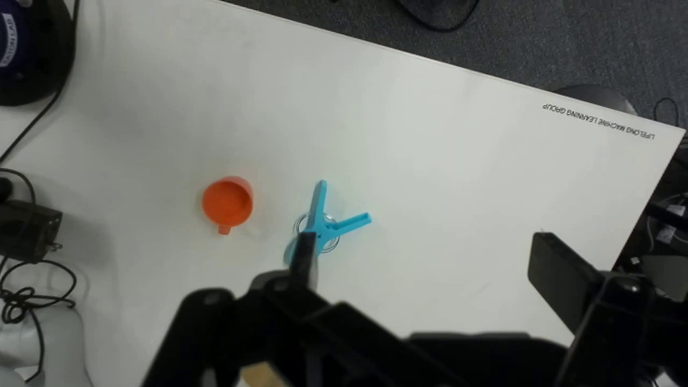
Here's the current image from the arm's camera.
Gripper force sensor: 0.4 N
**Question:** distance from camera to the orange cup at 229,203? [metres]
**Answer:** The picture puts the orange cup at 229,203 at a depth of 0.460 m.

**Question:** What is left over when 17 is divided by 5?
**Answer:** The remainder is 2.

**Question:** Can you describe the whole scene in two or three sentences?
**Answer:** The view looks down on a white table with an orange cup and a bright blue clamp-like tool lying near each other. Dark gripper parts fill the bottom of the view, and black cables and equipment sit along the left side. Beyond the table there is a dark grey floor.

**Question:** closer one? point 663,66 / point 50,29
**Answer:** Out of point 663,66 and point 50,29, closest to the camera is point 50,29.

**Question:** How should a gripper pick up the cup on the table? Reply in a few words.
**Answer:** Grip it gently by the rim.

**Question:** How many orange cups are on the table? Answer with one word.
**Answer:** One

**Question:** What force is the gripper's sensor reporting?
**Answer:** The gripper's force sensor reads 0.4 N.

